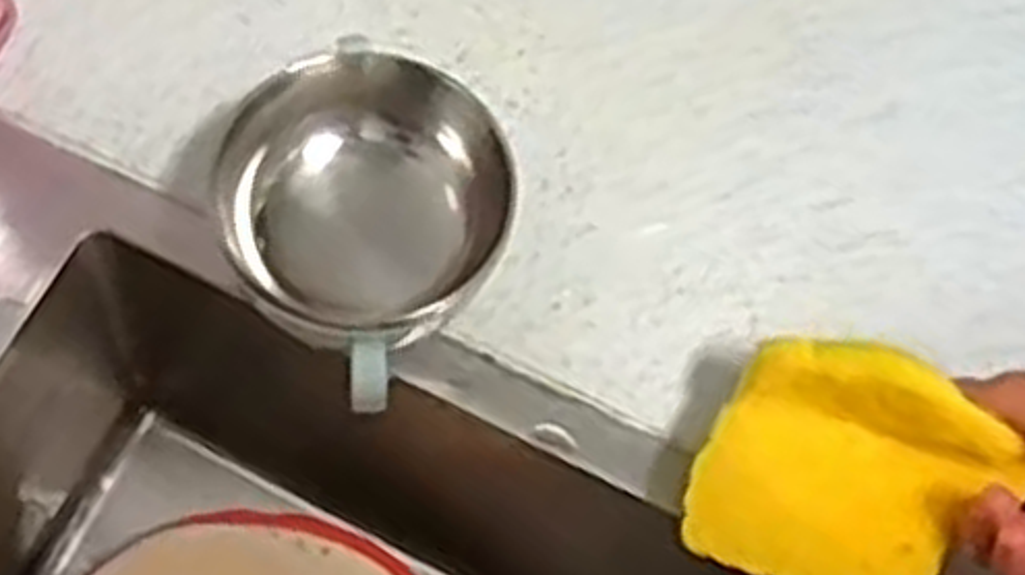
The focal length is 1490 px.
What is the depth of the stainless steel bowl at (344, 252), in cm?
55.0
